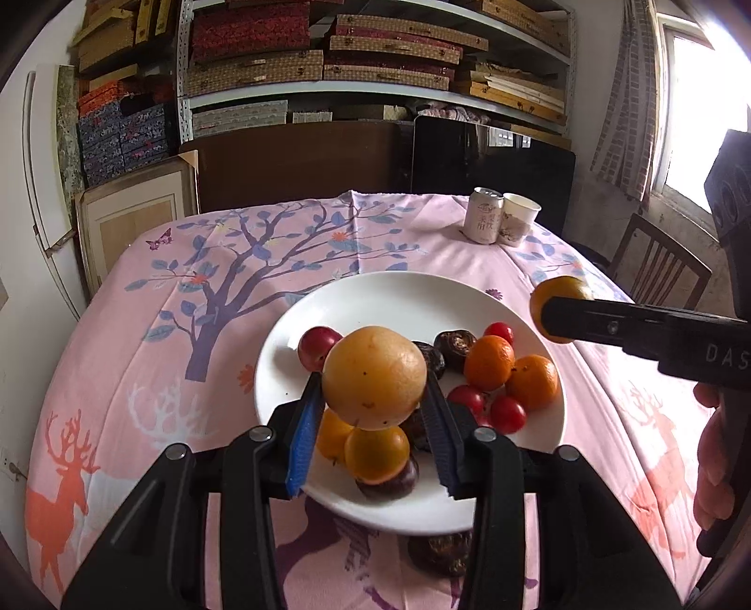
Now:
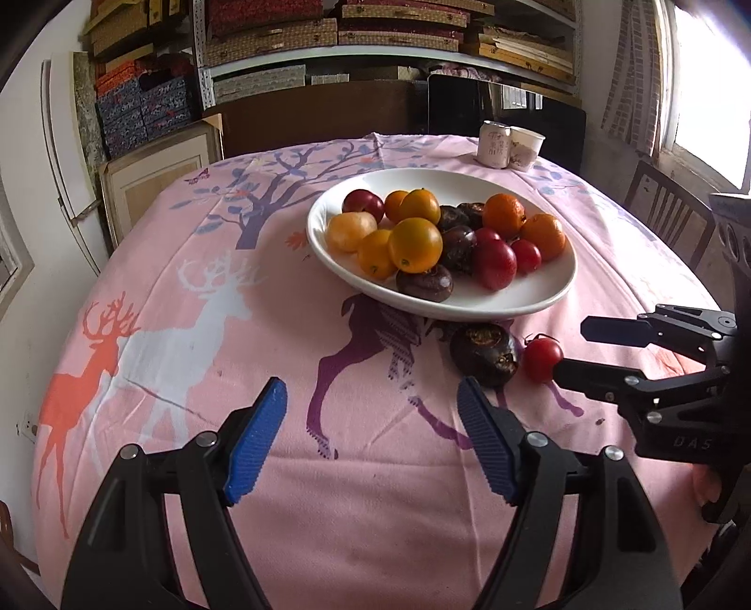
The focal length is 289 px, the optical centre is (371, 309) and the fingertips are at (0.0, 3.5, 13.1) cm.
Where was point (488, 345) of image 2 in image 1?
[447, 551]
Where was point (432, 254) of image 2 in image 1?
[394, 466]
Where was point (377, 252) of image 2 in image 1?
[335, 443]
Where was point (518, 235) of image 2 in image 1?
[504, 387]
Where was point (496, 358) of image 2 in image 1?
[453, 564]
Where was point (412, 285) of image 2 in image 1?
[371, 489]
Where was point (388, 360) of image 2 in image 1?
[345, 551]
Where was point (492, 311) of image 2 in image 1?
[451, 529]
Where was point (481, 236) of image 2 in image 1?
[460, 397]
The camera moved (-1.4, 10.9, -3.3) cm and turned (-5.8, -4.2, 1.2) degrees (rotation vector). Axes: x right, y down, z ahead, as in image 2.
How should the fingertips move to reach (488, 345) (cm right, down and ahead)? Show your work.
In image 1: (447, 551)
Lens distortion: too large to triangulate
Depth ~ 16.5 cm
Right of the camera ~ 7.2 cm
Down from the camera ~ 2.2 cm
Offset = (right, down, depth) - fingertips = (7.2, 2.2, 16.5) - (0.0, 3.5, 13.1) = (7.2, -1.3, 3.4) cm
Would closing now pinch that exact spot? no
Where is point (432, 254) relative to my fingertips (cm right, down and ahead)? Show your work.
In image 1: (394, 466)
Lens distortion: too large to triangulate
Depth ~ 18.1 cm
Right of the camera ~ 3.9 cm
Down from the camera ~ -3.6 cm
Offset = (right, down, depth) - fingertips = (3.9, -3.6, 18.1) - (0.0, 3.5, 13.1) = (3.9, -7.1, 5.0) cm
Would closing now pinch that exact spot? no
